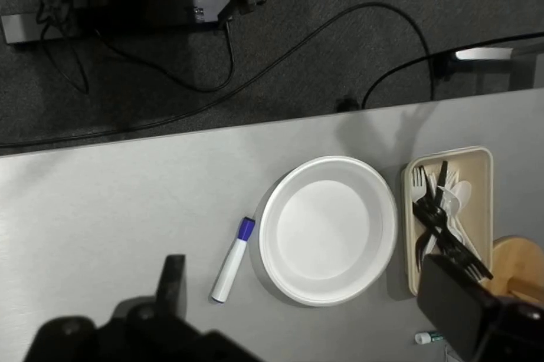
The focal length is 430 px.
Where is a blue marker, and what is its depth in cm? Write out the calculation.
Position in the image: (233, 259)
Edge pixels: (216, 302), (248, 217)
Size in the image = √((248 - 216)² + (302 - 217)²) = 91 px
Physical size ≈ 13.1 cm
Depth = focal length × physical size / size in the image = 430 × 13.1 / 91 = 61.9 cm
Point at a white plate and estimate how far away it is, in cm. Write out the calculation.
Position in the image: (327, 229)
Edge pixels: (325, 306), (328, 156)
Size in the image = √((328 - 325)² + (306 - 156)²) = 150 px
Physical size ≈ 22.7 cm
Depth = focal length × physical size / size in the image = 430 × 22.7 / 150 = 65.1 cm
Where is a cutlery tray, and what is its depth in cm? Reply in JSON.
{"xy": [478, 192], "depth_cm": 68.2}
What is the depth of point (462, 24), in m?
1.486
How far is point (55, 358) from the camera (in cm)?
9.7
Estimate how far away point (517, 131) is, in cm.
71.4
